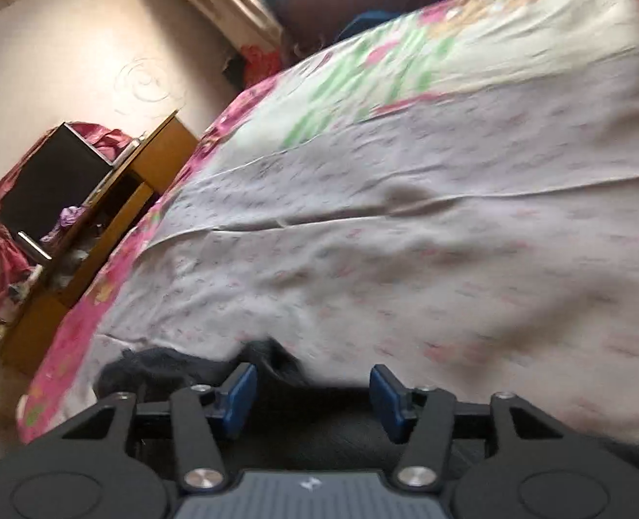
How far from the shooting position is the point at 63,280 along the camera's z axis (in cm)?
121.4

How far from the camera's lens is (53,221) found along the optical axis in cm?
139.2

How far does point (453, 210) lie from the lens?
29.9cm

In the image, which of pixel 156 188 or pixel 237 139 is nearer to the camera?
pixel 237 139

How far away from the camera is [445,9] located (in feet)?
2.429

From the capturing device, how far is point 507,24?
48.0 cm

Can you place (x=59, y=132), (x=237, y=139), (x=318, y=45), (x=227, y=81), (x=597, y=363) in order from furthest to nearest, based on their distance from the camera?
(x=227, y=81) > (x=318, y=45) > (x=59, y=132) > (x=237, y=139) > (x=597, y=363)

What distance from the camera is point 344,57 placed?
88.5cm

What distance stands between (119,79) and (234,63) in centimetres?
82.0

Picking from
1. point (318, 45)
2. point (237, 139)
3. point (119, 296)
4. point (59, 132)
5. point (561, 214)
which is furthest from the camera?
point (318, 45)

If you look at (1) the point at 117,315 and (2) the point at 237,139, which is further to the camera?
(2) the point at 237,139

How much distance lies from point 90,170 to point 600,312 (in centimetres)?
199.2

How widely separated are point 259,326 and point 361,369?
5.29 inches

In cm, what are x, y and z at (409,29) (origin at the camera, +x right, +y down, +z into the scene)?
(22.7, -58.2, 76.0)

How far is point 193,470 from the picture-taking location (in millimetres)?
54

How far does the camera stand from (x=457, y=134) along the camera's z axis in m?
0.371

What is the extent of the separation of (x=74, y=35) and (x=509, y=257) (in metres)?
2.501

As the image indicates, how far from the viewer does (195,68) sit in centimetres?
215.7

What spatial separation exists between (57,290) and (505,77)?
1563mm

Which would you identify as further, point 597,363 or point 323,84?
point 323,84

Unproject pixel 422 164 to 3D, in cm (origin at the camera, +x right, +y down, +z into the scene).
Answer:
(11.0, -10.2, 36.8)

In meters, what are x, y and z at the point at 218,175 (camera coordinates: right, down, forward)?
(-0.209, -0.178, 0.725)

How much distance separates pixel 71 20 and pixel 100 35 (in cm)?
25.2
